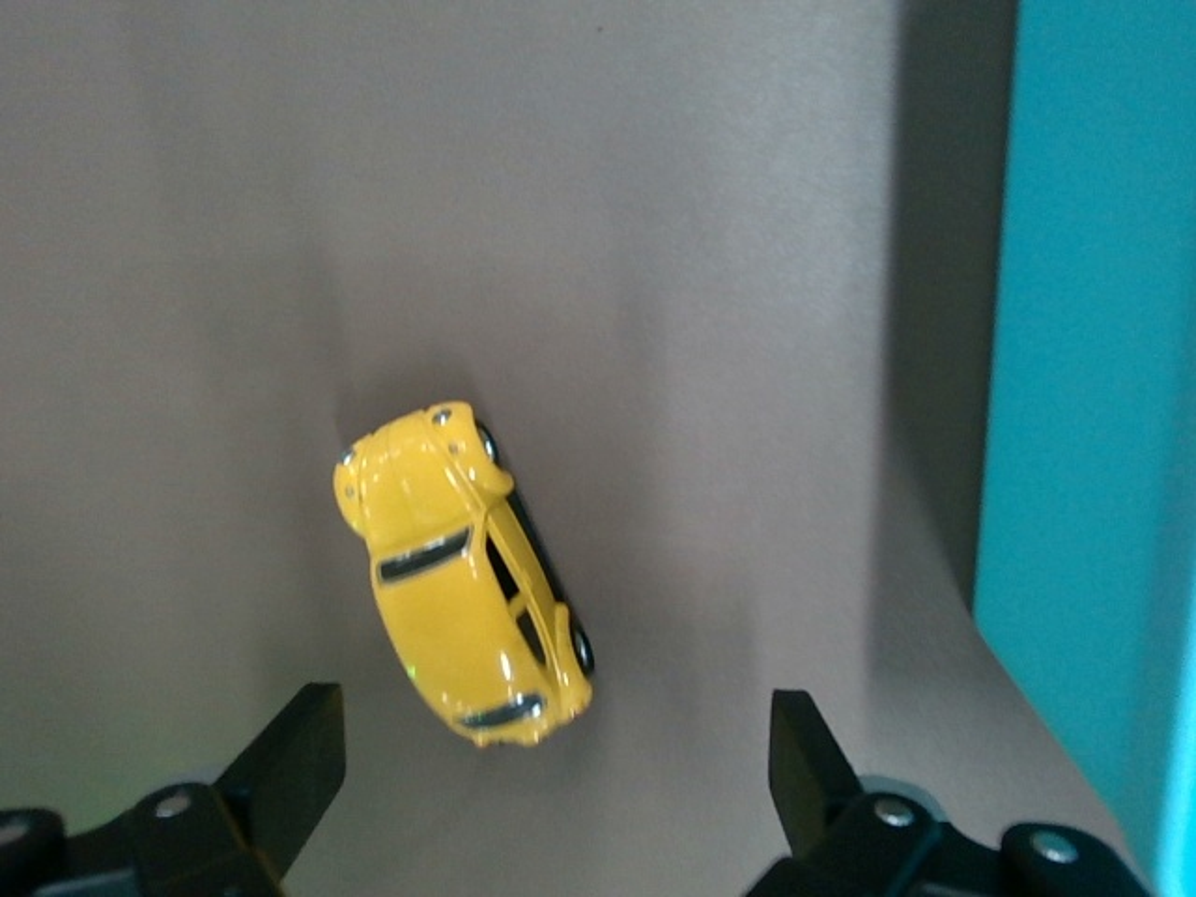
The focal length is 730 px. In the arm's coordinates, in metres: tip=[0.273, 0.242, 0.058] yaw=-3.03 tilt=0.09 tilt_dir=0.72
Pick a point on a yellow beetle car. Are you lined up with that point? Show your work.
Yellow beetle car: at (488, 636)
Where the gripper would land: (584, 629)
Error right in the picture ≈ -0.023 m
Error up in the picture ≈ 0.009 m
Picture right, in the arm's axes = (cos(yaw), sin(yaw)) = (cos(-3.03), sin(-3.03)) = (-0.994, -0.111)
Picture up, in the arm's axes = (-sin(yaw), cos(yaw)) = (0.111, -0.994)
Move = error right * picture right + error up * picture up = -0.023 * (-0.994, -0.111) + 0.009 * (0.111, -0.994) = (0.024, -0.006) m
New position = tip + move = (0.273, 0.242) + (0.024, -0.006) = (0.297, 0.236) m
Length of the move = sqrt(0.024^2 + (-0.006)^2) = 0.025 m
Lined up (within 0.02 m)? 0.025 >= 0.02, so no
